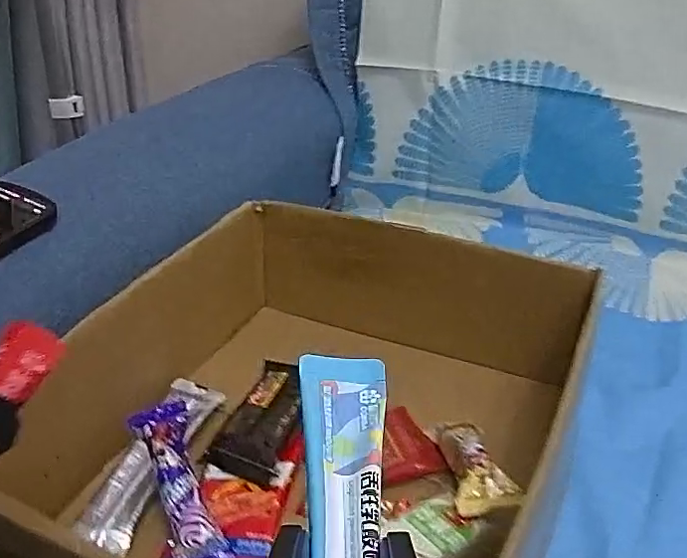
The picture puts the surface at (281,198) at a depth of 28.8 inches.
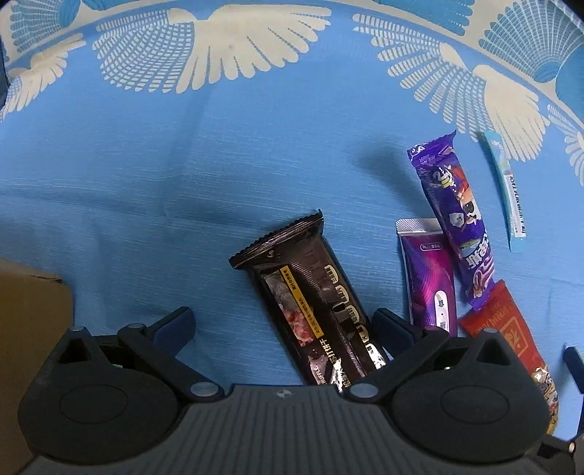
The picture puts the surface at (375,189) at a depth of 6.6 inches.
